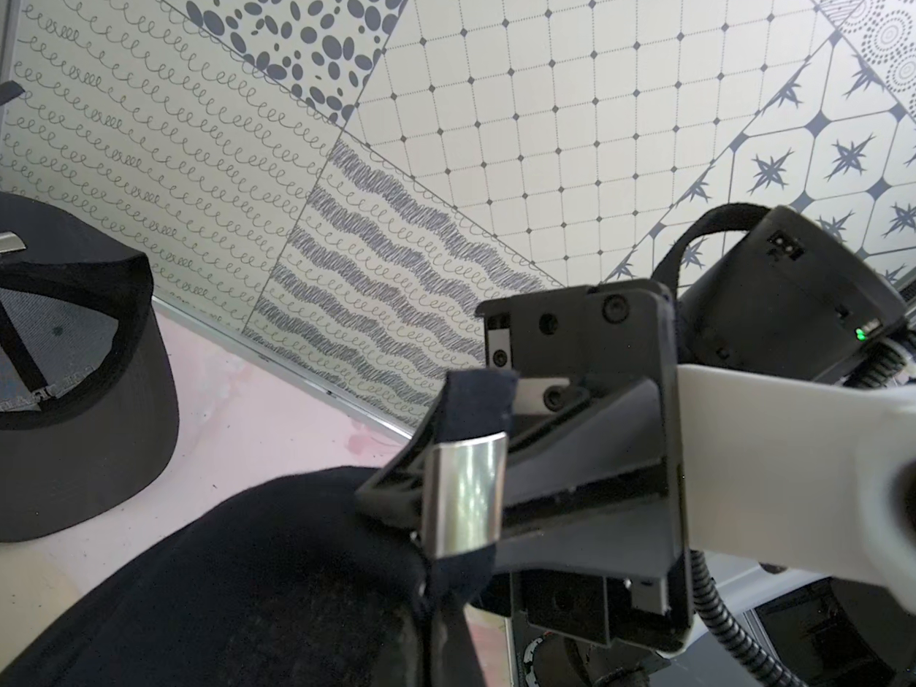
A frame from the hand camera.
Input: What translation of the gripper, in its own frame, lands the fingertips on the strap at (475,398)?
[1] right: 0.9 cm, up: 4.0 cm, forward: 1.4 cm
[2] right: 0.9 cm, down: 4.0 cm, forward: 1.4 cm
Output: [1]
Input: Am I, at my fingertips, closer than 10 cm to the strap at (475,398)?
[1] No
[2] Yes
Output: [2]
